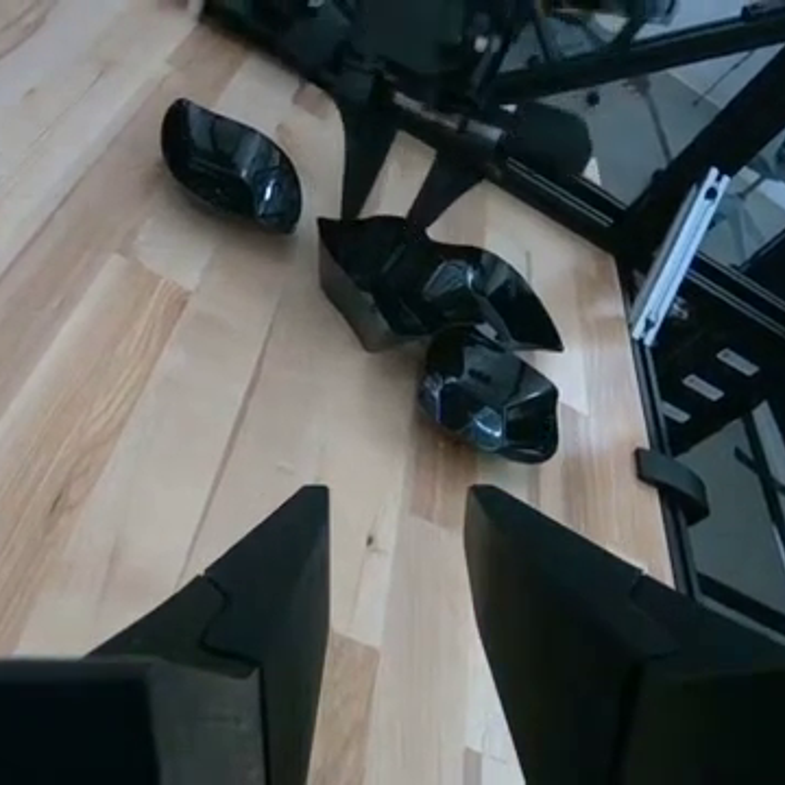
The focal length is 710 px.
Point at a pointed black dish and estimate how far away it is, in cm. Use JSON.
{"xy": [230, 164], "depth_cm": 40.2}
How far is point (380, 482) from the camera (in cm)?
35.0
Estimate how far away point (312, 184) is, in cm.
47.7
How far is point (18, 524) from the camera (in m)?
0.256
